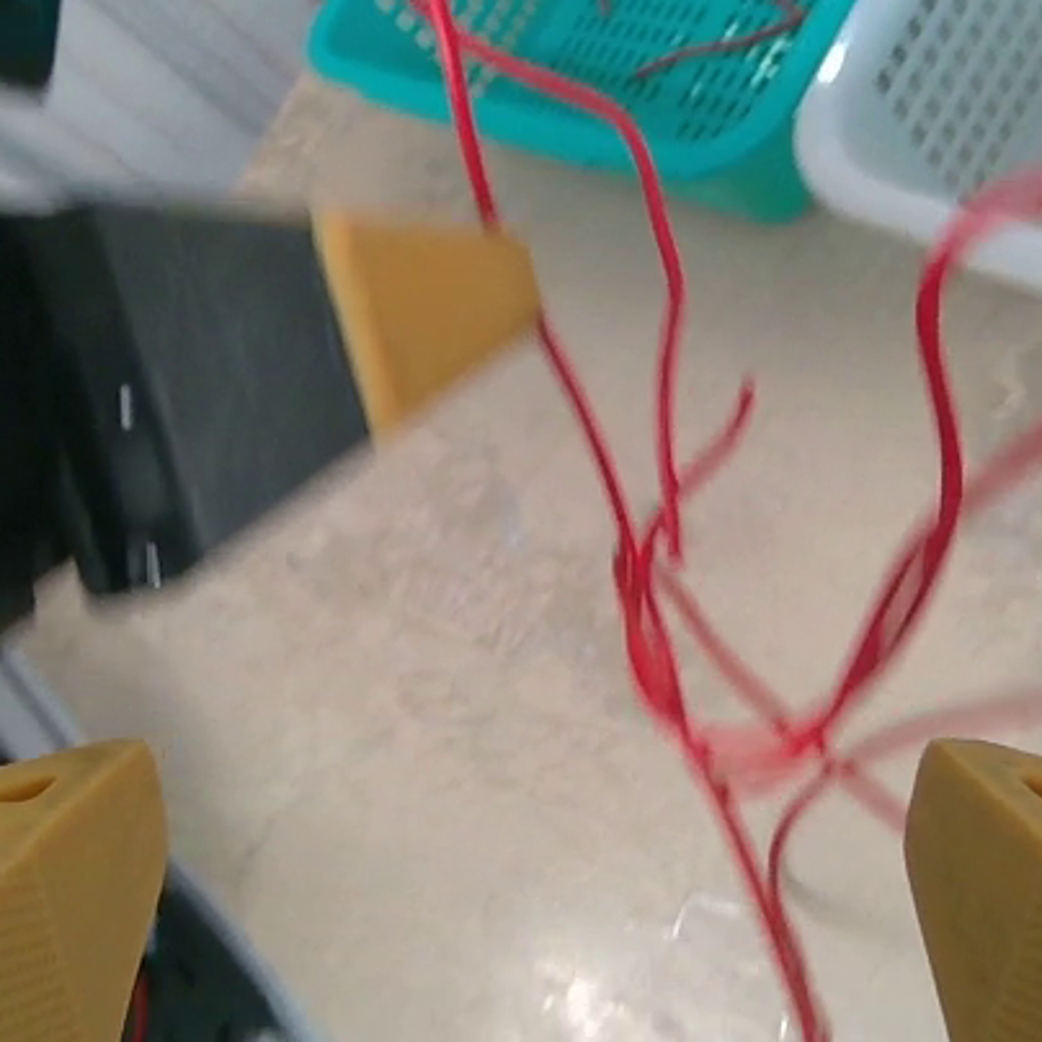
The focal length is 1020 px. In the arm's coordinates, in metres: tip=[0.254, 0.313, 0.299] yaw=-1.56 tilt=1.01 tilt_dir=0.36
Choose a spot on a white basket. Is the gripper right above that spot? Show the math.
White basket: pixel (973, 42)
Going straight down, the gripper lands at: (981, 880)
Offset right in the picture ~ 0.055 m
Offset up in the picture ~ 0.264 m
Picture right, in the arm's axes = (cos(yaw), sin(yaw)) = (cos(-1.56), sin(-1.56)) = (0.011, -1.000)
Picture up, in the arm's axes = (-sin(yaw), cos(yaw)) = (1.000, 0.011)
Move = offset right * picture right + offset up * picture up = 0.055 * (0.011, -1.000) + 0.264 * (1.000, 0.011) = (0.265, -0.052) m
New position = tip + move = (0.254, 0.313) + (0.265, -0.052) = (0.519, 0.261) m
Distance to move = sqrt(0.265**2 + (-0.052)**2) = 0.270 m
Lined up (within 0.02 m)? 0.270 >= 0.02, so no
